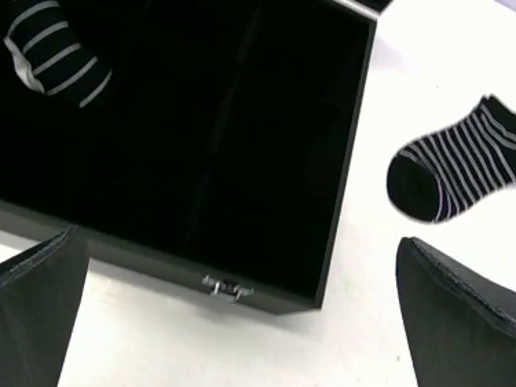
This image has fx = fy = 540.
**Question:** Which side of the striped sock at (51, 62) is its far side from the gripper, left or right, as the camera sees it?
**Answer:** Left.

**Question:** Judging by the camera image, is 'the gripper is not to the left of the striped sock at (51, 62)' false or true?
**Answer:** True.

